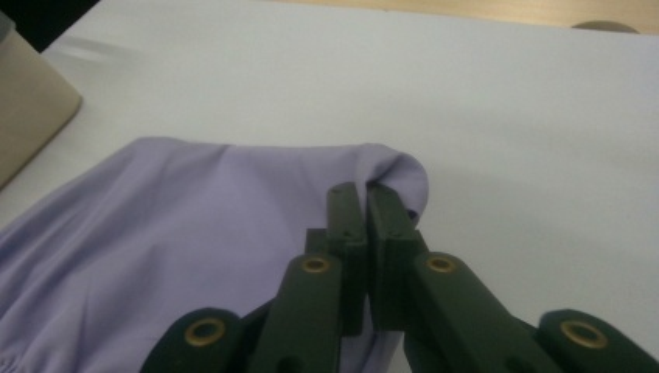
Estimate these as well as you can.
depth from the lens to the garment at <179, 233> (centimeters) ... 20
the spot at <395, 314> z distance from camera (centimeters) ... 8
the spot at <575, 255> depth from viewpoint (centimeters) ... 15
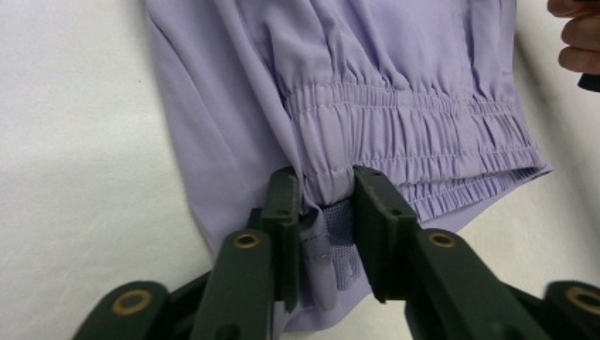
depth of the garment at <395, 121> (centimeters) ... 14
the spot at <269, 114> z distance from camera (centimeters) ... 10
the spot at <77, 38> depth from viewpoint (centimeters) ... 9
